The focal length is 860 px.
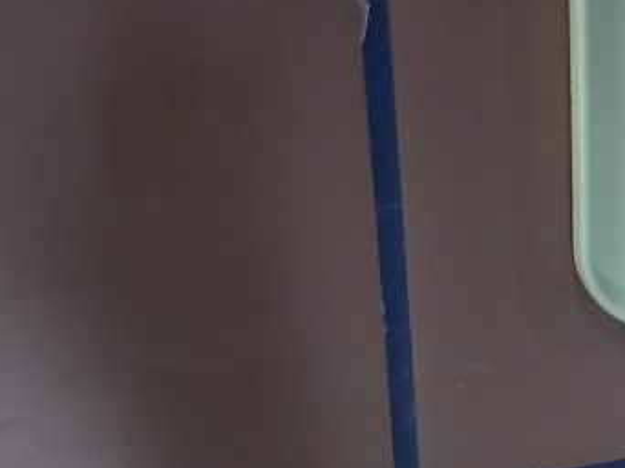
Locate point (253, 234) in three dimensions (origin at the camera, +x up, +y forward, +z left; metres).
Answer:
(0.000, 0.288, 0.020)

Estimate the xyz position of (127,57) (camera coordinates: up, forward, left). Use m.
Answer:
(0.054, 0.266, 0.057)

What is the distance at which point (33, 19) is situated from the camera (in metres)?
0.26

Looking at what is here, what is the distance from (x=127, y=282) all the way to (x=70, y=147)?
0.05m

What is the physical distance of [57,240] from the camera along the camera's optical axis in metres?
0.28

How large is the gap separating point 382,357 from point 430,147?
77 mm

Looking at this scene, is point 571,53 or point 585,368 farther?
point 585,368

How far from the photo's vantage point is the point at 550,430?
0.33m

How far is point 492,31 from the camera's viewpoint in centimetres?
28.8

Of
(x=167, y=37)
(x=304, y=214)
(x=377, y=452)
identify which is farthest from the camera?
(x=377, y=452)

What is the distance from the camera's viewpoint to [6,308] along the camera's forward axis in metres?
0.28

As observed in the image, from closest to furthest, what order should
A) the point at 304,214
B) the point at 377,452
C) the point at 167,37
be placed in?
the point at 167,37
the point at 304,214
the point at 377,452

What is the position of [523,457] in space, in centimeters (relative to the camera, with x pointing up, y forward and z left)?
(-8.7, 33.3, -8.2)

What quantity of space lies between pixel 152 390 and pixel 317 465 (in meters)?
0.07

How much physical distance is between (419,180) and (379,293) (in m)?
0.04

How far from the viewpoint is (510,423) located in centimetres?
32.7

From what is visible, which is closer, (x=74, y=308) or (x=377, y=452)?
(x=74, y=308)

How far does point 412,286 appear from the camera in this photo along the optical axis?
1.000 ft

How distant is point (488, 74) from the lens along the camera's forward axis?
0.956 feet

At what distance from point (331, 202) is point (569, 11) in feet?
0.32

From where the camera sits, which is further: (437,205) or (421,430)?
(421,430)

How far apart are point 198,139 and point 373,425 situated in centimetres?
12.4

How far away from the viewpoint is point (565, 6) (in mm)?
291
